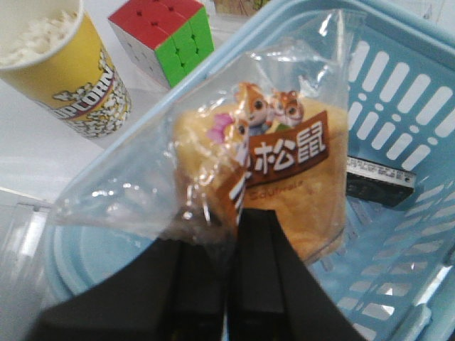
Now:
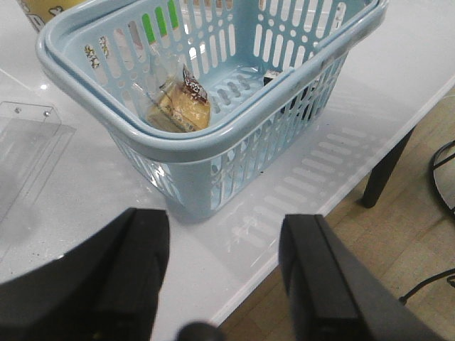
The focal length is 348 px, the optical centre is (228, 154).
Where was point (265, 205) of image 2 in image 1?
out of view
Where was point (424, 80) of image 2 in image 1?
out of view
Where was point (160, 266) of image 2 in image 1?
on the gripper
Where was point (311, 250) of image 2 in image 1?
on the gripper
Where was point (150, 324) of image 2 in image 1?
on the gripper
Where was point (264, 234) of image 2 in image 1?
out of view
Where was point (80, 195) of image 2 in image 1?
hidden
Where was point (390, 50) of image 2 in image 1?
out of view
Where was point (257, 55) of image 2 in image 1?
hidden
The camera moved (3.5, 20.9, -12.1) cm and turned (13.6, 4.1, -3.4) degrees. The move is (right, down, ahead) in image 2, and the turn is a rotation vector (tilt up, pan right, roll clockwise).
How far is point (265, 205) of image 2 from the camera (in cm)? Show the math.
Same point in image 1: out of view, so can't triangulate
Depth by eye ≈ 42.3 cm
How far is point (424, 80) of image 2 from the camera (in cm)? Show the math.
Same point in image 1: out of view, so can't triangulate
Depth by eye ≈ 54.6 cm
